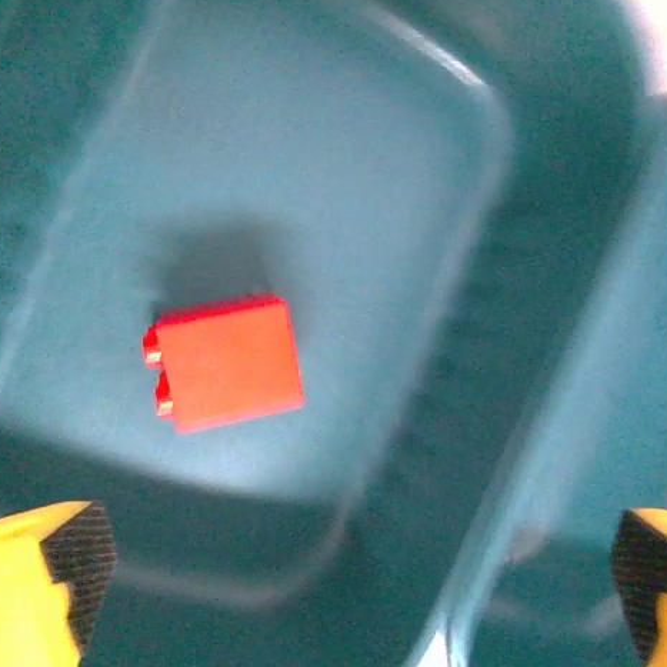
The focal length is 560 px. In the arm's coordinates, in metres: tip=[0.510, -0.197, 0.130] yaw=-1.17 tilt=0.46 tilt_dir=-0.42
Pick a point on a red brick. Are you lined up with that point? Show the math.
Red brick: at (224, 363)
Going straight down, the gripper lands at: (270, 403)
Offset right in the image: about -0.013 m
Offset up in the image: about 0.013 m
Image right, in the arm's axes = (cos(yaw), sin(yaw)) = (cos(-1.17), sin(-1.17)) = (0.390, -0.921)
Image up, in the arm's axes = (-sin(yaw), cos(yaw)) = (0.921, 0.390)
Move = offset right * image right + offset up * image up = -0.013 * (0.390, -0.921) + 0.013 * (0.921, 0.390) = (0.007, 0.017) m
New position = tip + move = (0.510, -0.197) + (0.007, 0.017) = (0.517, -0.180) m
Distance to move = sqrt(0.007^2 + 0.017^2) = 0.018 m
Lined up (within 0.02 m)? 0.018 < 0.02, so yes
